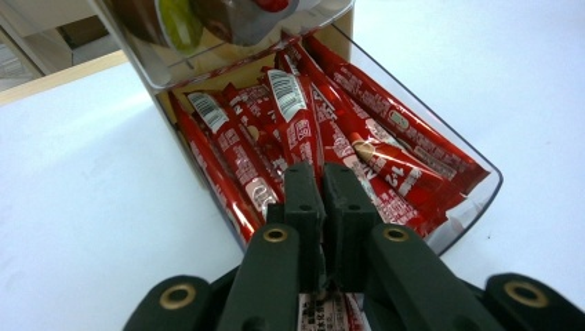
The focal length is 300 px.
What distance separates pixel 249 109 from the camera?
0.605ft

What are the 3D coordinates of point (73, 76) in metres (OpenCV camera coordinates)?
(-0.280, -0.114, 0.380)

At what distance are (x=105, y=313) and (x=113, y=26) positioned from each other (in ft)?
0.542

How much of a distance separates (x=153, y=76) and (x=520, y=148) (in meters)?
0.254

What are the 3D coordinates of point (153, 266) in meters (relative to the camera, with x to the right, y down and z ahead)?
(-0.092, 0.067, 0.197)

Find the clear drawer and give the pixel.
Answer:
(486, 184)

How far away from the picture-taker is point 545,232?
0.185 metres

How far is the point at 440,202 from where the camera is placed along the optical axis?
15.0cm

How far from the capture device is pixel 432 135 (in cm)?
15.7

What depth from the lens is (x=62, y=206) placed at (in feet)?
0.775

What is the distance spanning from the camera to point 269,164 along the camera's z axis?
0.539ft

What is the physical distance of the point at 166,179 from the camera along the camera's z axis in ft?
0.792

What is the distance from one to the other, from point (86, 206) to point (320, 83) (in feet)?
0.669

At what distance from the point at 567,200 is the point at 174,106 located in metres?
0.258

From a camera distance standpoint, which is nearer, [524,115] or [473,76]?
[524,115]

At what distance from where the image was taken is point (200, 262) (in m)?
0.196

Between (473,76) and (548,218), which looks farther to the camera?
(473,76)

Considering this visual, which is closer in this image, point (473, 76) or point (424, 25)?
point (473, 76)
